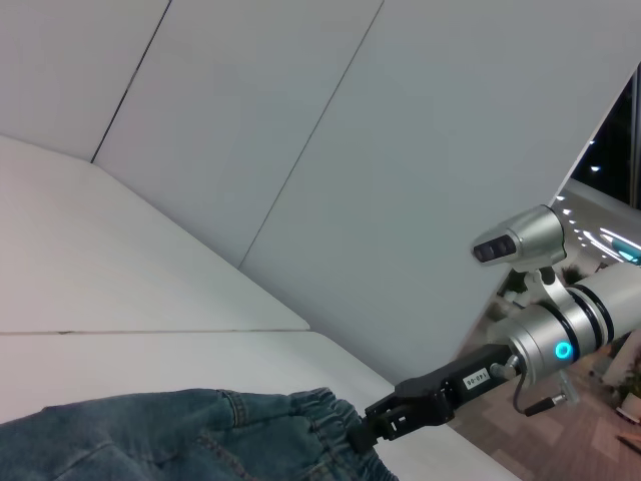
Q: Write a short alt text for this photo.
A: A robot gripper at the edge of a piece of denim clothing on a white table.
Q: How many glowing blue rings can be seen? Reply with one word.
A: One
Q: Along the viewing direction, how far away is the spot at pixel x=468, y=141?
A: Approximately 86.3cm.
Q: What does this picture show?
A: A silver and black robot arm has its gripper at the gathered edge of a blue denim garment on a white surface, with pale panels behind and an indoor space with a wood-look floor to the right.
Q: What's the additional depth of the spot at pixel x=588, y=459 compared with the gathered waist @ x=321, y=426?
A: Estimated 306.9cm.
